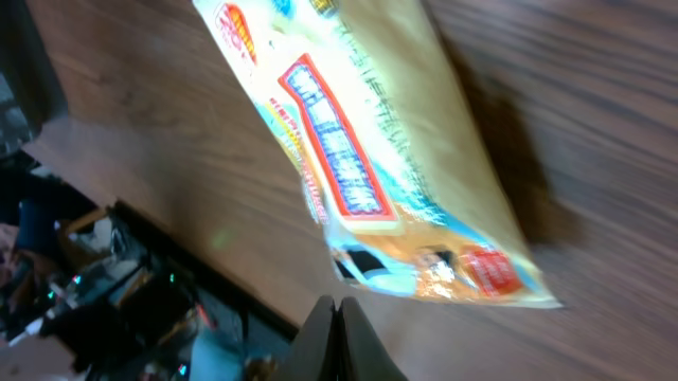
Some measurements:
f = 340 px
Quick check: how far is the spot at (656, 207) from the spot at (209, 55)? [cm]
25.5 cm
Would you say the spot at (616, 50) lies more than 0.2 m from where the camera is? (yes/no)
no
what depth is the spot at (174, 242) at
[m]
0.437 m
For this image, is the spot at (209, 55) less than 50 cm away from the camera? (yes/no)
yes
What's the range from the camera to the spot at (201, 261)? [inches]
16.7 in
